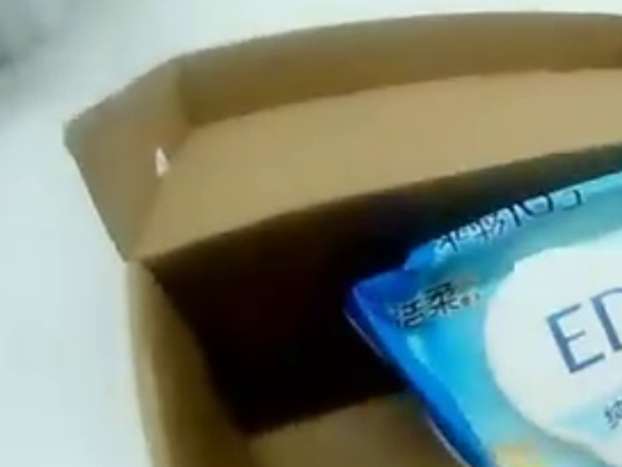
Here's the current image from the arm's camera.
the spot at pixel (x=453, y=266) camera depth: 5 inches
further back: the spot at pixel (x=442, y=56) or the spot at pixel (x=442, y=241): the spot at pixel (x=442, y=56)
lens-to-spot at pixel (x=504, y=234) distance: 5 inches
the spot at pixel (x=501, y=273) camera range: 5 inches
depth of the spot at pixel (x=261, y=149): 7 inches
